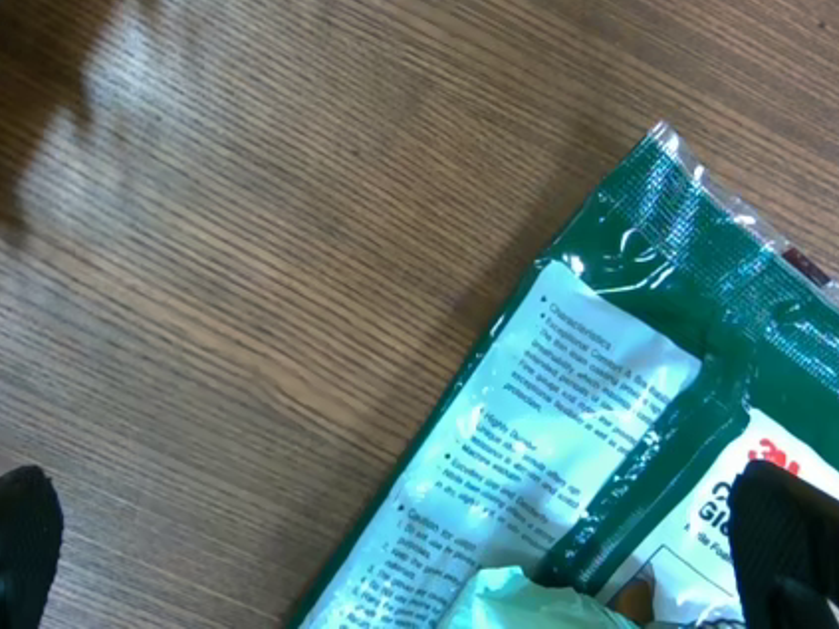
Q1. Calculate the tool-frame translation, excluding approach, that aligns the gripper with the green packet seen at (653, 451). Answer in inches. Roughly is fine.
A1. 3 inches to the right; 2 inches down

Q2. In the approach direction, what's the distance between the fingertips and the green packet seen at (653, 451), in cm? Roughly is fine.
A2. around 7 centimetres

